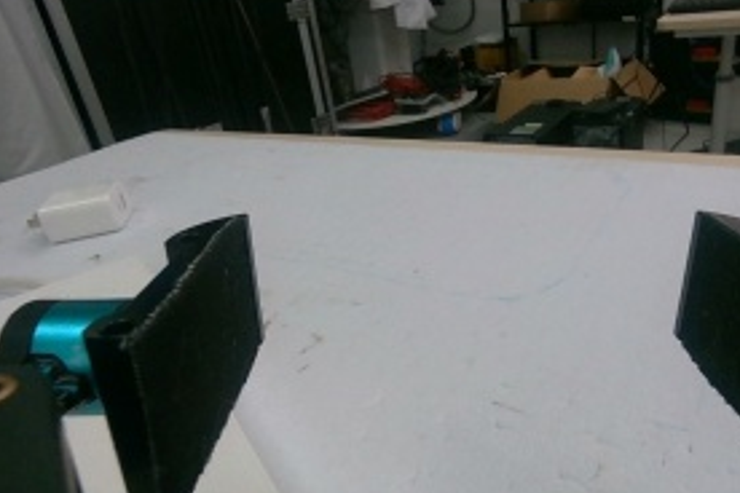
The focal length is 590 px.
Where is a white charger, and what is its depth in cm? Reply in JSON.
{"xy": [81, 213], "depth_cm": 40.8}
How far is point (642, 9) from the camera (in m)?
2.62
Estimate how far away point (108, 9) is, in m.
1.61
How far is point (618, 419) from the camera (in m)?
0.20
